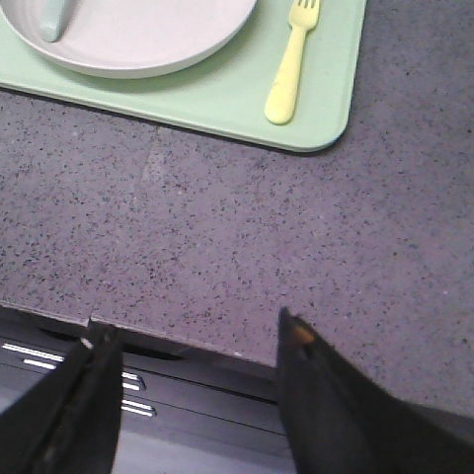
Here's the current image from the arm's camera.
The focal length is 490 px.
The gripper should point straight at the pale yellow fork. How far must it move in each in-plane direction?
7 centimetres to the right and 3 centimetres up

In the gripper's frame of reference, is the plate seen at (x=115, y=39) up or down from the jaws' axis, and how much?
7 centimetres up

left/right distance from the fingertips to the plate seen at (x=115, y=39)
7 centimetres to the left

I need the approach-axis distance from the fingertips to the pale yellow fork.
~29 centimetres

